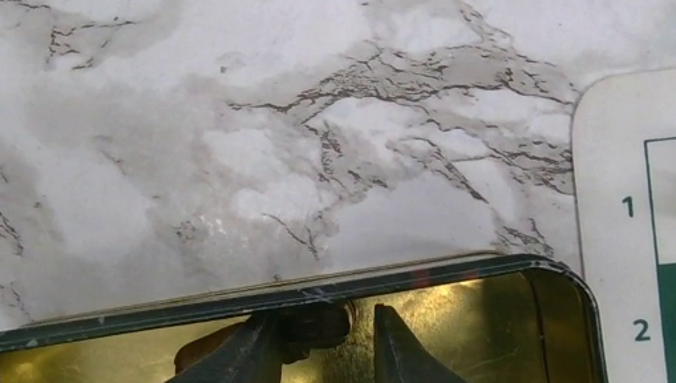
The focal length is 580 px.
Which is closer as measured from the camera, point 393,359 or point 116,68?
point 393,359

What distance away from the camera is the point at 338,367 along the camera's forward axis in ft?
0.55

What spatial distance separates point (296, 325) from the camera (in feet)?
0.47

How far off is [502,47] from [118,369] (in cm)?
15.4

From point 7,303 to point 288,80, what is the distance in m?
0.12

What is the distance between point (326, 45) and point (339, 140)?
0.098 feet

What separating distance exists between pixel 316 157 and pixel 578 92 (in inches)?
3.24

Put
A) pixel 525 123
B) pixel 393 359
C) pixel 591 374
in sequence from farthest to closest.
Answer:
1. pixel 525 123
2. pixel 591 374
3. pixel 393 359

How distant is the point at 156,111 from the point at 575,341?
0.14 metres

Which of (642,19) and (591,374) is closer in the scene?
(591,374)

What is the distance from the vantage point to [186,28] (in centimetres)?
18.8

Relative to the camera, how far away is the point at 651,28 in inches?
6.92

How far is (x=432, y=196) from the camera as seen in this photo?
0.579 ft

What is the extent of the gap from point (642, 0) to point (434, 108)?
0.07 m

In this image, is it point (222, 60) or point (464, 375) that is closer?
point (464, 375)

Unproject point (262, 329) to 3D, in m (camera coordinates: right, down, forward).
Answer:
(-0.016, 0.030, 0.122)

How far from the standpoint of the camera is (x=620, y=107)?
0.17 metres

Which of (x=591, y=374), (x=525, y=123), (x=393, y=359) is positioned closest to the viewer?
(x=393, y=359)

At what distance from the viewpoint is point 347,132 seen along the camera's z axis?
18.0 centimetres

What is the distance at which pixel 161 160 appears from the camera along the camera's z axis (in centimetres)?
18.4

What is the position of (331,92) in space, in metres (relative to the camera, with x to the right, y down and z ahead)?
(-0.002, -0.030, 0.182)

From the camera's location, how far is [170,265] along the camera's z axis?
181 mm

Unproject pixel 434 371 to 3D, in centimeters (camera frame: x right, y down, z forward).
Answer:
(1.6, 3.1, 9.5)
